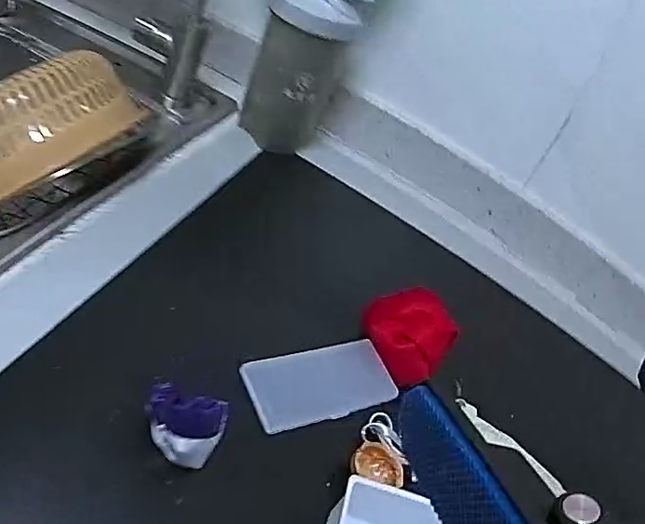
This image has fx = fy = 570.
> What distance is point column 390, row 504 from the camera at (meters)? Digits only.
0.309
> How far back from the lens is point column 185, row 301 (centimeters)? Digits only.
37.9
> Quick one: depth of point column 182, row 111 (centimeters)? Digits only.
54.7
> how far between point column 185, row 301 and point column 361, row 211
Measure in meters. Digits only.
0.224
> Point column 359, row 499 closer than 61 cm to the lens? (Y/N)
Y
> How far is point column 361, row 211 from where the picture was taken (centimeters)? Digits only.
54.5
